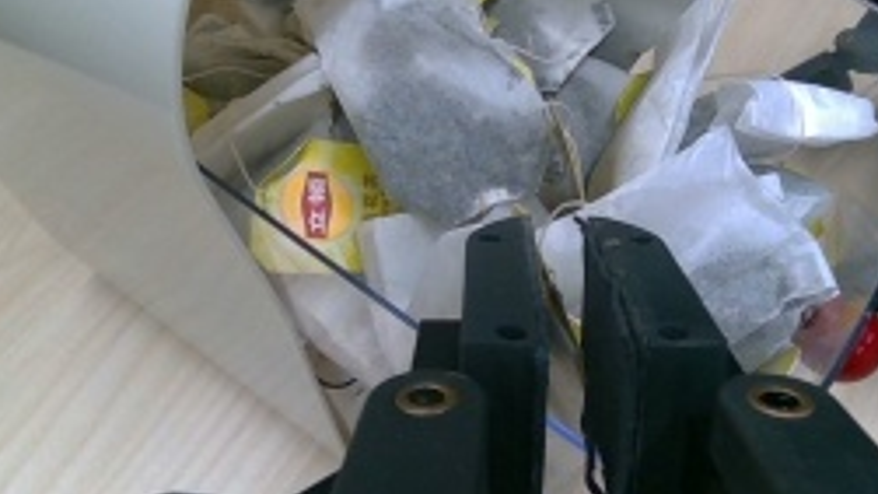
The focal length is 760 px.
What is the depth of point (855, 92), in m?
0.19
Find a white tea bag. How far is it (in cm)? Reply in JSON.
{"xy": [445, 106], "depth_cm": 15.7}
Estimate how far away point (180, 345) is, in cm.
29.0
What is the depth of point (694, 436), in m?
0.08
